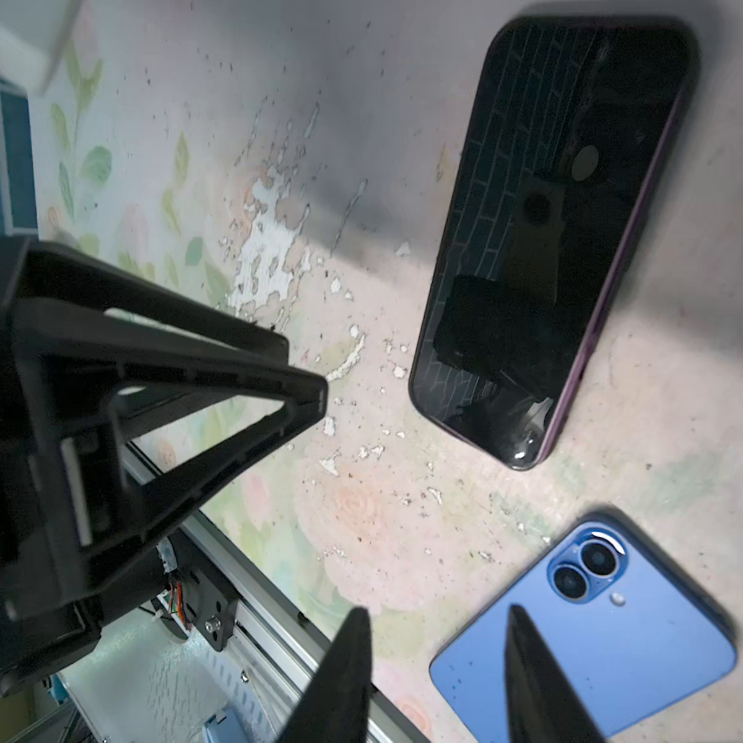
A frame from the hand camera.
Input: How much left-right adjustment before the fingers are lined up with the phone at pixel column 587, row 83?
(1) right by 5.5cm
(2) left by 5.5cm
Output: 1
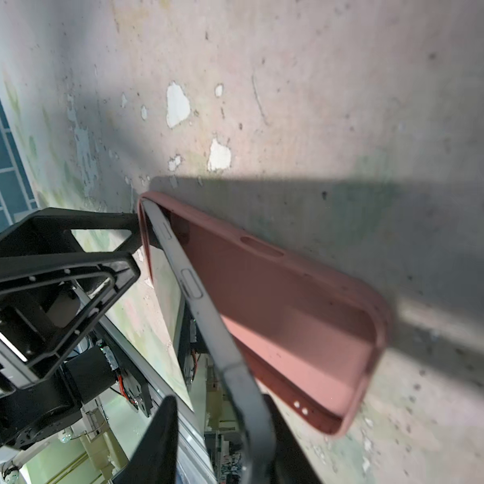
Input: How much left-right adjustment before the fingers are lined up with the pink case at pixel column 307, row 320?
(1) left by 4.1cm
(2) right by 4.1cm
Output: 2
